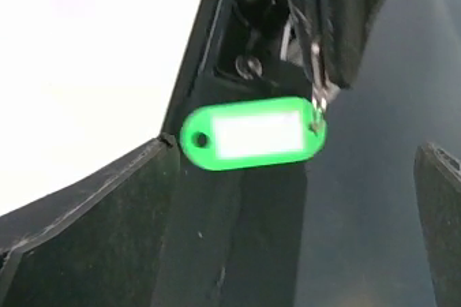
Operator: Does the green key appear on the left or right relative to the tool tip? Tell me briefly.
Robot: Going by the photo, left.
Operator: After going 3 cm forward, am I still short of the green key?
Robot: No.
